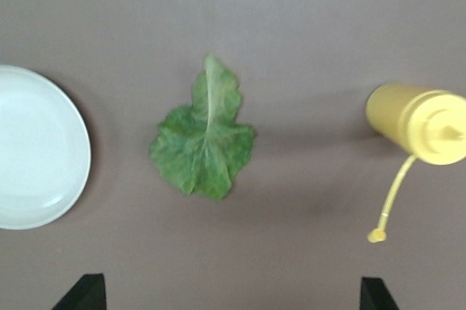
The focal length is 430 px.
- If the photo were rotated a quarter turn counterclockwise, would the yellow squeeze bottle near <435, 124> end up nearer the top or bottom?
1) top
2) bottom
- 1)
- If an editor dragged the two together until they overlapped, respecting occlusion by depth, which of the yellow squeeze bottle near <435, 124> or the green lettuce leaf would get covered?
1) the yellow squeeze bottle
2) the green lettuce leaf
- 2)
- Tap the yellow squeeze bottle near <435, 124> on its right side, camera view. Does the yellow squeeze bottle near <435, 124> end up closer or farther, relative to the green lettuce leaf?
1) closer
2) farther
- 1)
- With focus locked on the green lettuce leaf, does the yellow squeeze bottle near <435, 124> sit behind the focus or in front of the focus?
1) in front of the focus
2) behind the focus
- 1)
